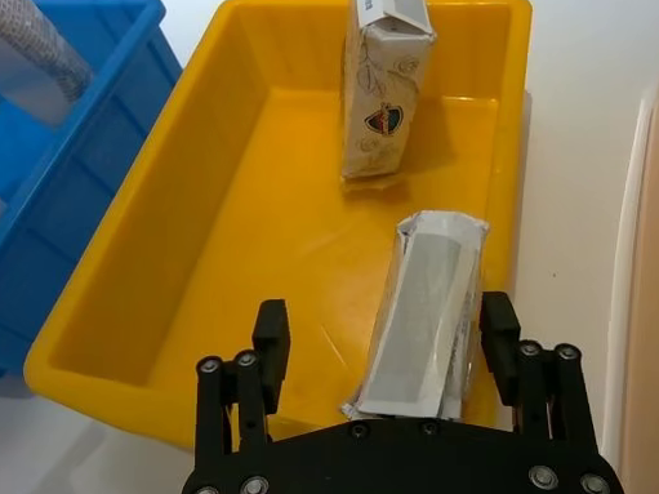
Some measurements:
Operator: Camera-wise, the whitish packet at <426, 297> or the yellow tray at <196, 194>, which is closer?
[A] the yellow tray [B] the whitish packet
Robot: [B]
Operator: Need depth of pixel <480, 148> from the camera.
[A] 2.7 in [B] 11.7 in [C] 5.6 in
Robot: [B]
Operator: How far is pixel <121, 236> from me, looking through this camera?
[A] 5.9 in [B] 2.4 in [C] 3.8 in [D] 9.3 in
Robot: [D]
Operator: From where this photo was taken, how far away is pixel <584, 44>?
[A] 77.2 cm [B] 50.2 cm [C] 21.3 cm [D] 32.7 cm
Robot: [D]
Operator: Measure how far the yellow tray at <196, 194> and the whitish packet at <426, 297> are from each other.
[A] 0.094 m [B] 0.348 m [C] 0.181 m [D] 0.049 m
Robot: [C]
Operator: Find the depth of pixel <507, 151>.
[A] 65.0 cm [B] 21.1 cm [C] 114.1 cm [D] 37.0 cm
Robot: [B]
